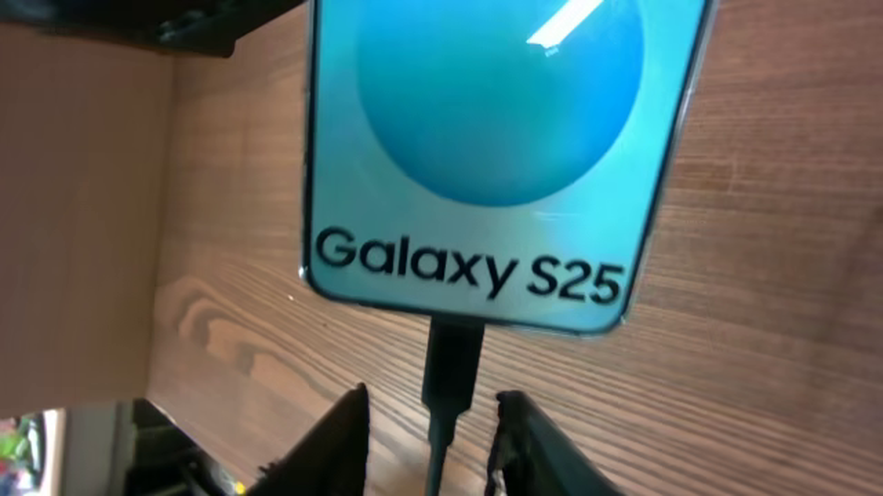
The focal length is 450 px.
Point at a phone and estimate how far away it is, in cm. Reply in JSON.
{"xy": [498, 105], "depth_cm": 7.7}
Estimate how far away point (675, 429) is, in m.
0.268
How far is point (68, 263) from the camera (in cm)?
67.4
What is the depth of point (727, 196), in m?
0.257
